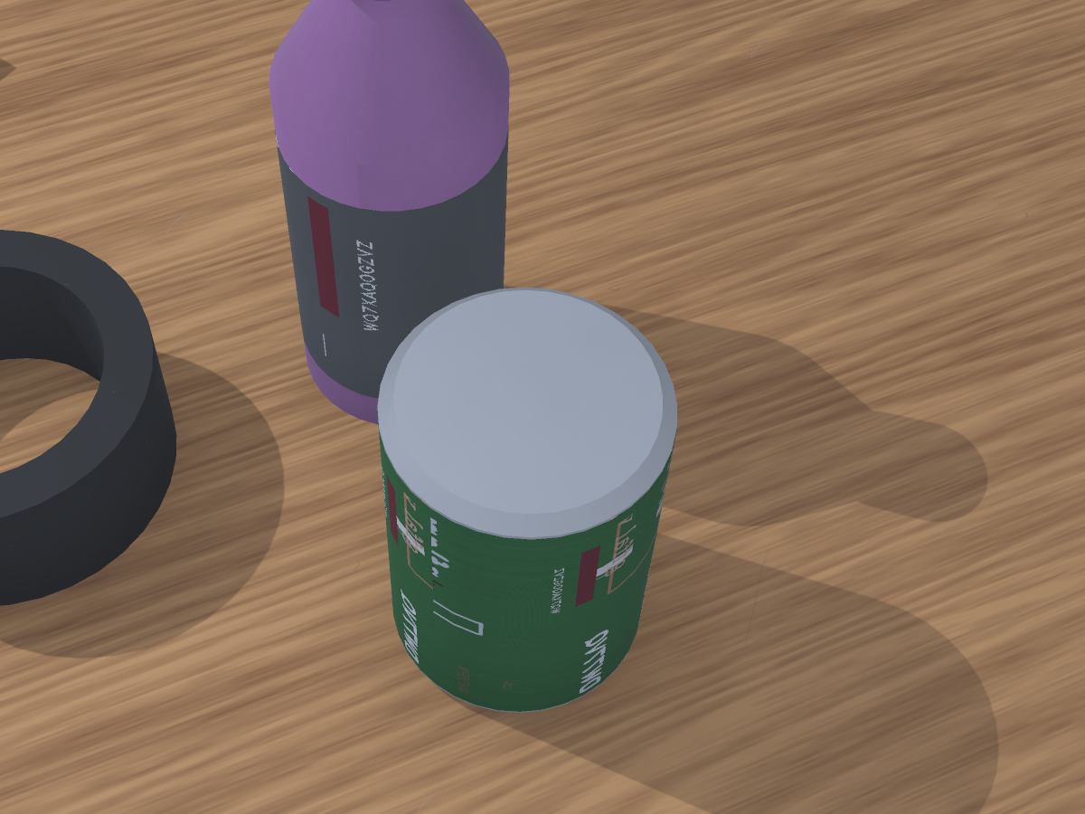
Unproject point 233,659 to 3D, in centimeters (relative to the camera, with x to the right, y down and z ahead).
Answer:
(-9.0, 7.4, 48.3)

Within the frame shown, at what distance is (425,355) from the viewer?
0.41 metres

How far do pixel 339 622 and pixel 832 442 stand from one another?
6.59 inches

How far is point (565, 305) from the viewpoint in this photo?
1.384ft

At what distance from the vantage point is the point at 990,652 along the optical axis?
49.4cm

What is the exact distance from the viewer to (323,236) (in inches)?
18.13

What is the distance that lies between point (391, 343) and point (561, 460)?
0.11 metres

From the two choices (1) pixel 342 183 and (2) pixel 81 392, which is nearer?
(1) pixel 342 183

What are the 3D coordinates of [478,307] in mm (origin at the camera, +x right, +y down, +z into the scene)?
(-16, -25, 420)

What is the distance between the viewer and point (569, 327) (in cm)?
41.8

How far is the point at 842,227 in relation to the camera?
58.4 cm

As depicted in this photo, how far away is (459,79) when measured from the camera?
42.7 cm

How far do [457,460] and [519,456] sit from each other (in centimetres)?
1.5

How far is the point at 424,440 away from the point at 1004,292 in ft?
0.85

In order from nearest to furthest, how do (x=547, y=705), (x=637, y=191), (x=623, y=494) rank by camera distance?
(x=623, y=494)
(x=547, y=705)
(x=637, y=191)

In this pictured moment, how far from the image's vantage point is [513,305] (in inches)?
16.58

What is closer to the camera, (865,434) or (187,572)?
(187,572)

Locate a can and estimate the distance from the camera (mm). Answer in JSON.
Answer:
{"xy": [523, 493], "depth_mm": 390}
